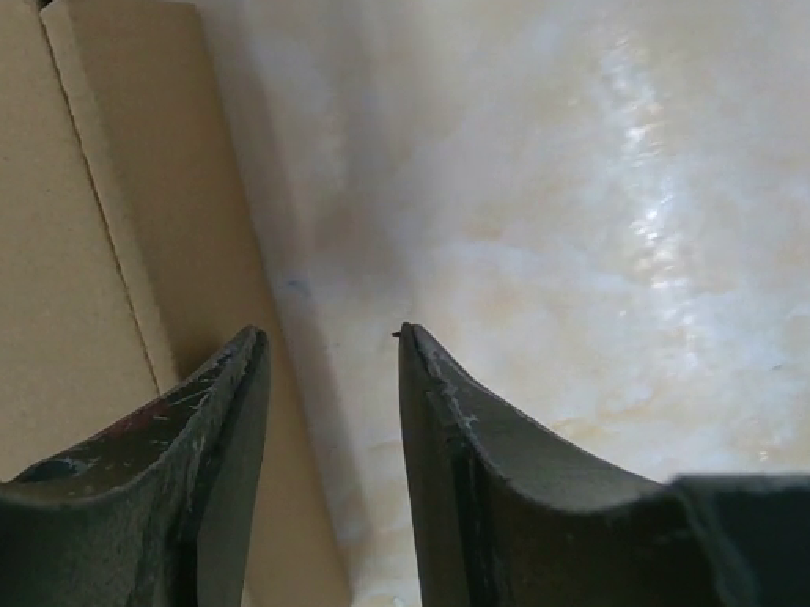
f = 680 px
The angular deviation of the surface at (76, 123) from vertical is 73°.
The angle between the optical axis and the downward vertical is 23°.
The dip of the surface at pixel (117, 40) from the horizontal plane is 88°.
